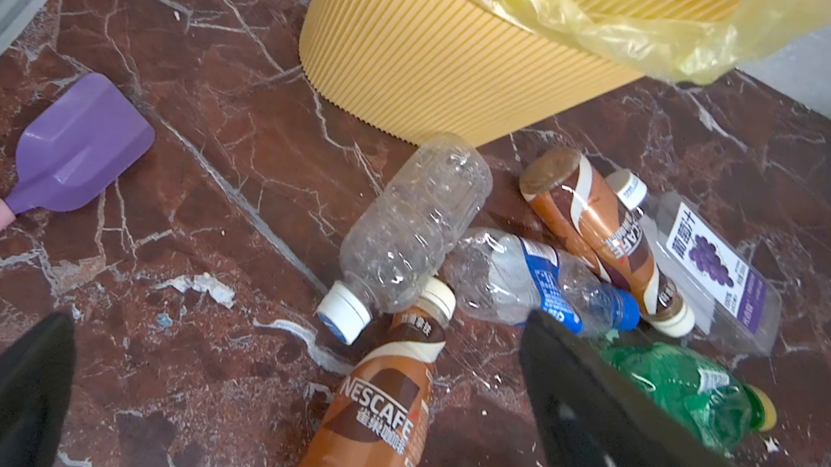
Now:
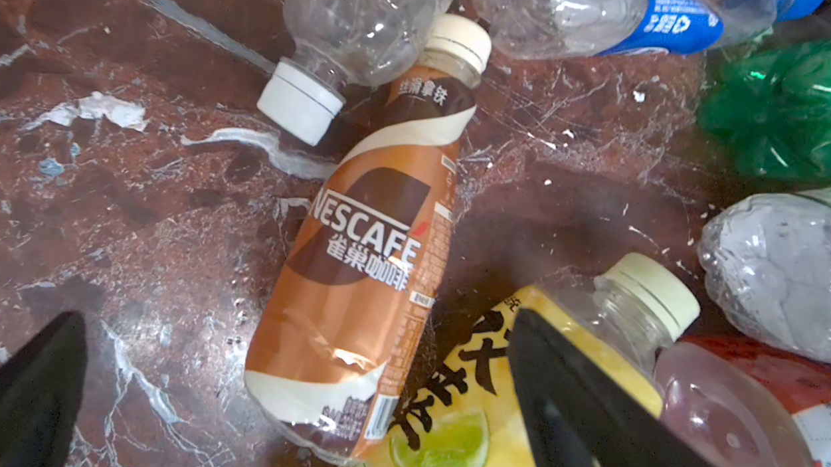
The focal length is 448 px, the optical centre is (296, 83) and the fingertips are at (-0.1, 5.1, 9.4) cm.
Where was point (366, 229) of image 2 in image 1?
[382, 407]
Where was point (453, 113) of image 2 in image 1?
[434, 342]
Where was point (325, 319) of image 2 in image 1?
[352, 466]
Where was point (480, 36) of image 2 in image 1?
[450, 296]
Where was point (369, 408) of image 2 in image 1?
out of view
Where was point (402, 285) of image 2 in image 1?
[401, 451]
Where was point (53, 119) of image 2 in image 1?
[174, 285]
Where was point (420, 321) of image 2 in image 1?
out of view
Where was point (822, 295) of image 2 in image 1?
out of view
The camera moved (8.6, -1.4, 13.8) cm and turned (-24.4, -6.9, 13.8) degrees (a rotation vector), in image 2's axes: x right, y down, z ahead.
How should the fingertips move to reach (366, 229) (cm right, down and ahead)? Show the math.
Same point in image 1: (382, 407)
Lens distortion: small
With the camera's turn undone = (382, 407) rotated by (24.4, 6.9, -13.8) degrees = (465, 151)
Disparity in x = 465 - 366 = 99 px
Pixels from centre = 465 - 296 = 169 px
Depth = (focal length * move right - pixels from centre * move ahead) / disparity = (448 * 8.6 - 169 * 13.8) / 99 = (3852.8 - 2332.2) / 99 = 1520.6 / 99 = 15.4 cm
Right of the camera: about 2.4 cm
Down from the camera: about 4.7 cm
From the fingertips = (right, down, depth) - fingertips = (2.4, 4.7, 15.4) - (-0.1, 5.1, 9.4) = (2.5, -0.4, 6.0) cm
Is that point where the fingertips would close? no
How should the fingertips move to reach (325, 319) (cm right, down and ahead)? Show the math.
Same point in image 1: (352, 466)
Lens distortion: small, but non-square pixels can throw off triangulation
Depth by eye: about 15.7 cm
Right of the camera: about 1.0 cm
Down from the camera: about 7.8 cm
From the fingertips = (right, down, depth) - fingertips = (1.0, 7.8, 15.7) - (-0.1, 5.1, 9.4) = (1.1, 2.7, 6.3) cm
Is that point where the fingertips would close? no
